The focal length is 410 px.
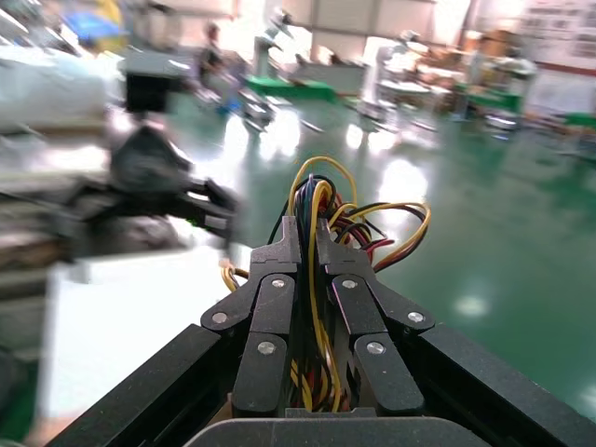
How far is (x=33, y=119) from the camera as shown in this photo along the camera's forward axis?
43.6 centimetres

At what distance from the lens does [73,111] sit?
17.27 inches

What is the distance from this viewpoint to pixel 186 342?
0.092 meters

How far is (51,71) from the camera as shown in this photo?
0.414 meters

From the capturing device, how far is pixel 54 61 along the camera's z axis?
420mm

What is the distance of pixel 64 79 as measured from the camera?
16.50 inches

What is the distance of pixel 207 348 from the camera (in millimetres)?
90

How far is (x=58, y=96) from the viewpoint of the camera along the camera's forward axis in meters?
0.424

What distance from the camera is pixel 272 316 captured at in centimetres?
10.0
